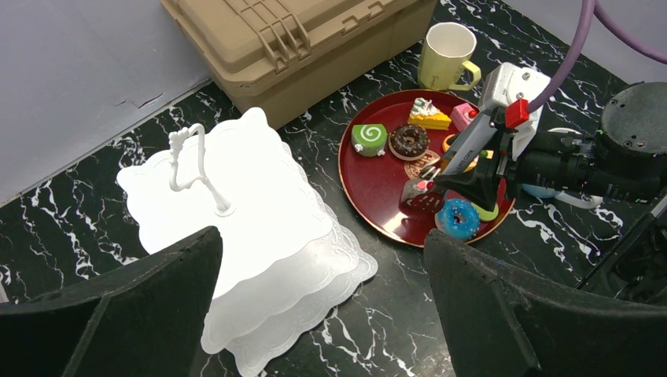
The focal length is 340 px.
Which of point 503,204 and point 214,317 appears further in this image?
point 503,204

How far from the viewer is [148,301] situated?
8.8 centimetres

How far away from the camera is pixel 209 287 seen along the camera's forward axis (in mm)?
133

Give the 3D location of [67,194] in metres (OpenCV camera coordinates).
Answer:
(-0.458, 0.005, 0.592)

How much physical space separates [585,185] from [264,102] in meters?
0.426

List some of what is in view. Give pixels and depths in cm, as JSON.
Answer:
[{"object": "chocolate donut", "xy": [410, 141], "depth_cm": 59.0}, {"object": "yellow cake", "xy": [429, 117], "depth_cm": 59.6}, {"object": "pink cake", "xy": [463, 114], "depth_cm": 59.3}, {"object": "green roll", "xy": [370, 137], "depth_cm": 58.2}]

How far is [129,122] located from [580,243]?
32.41 inches

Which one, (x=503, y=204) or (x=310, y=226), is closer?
(x=310, y=226)

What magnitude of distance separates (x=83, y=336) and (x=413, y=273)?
19.90 inches

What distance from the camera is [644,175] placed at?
10.90 inches

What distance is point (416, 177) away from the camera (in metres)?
0.528

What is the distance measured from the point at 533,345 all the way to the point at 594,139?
0.964 ft

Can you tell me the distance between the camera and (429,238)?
145 mm

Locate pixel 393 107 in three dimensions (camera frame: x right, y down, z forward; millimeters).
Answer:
(125, -160, 643)

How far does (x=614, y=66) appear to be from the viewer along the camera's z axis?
0.669 m

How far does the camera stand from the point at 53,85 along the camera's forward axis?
0.535 metres

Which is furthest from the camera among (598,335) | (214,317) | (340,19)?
(340,19)

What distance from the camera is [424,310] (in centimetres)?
50.4
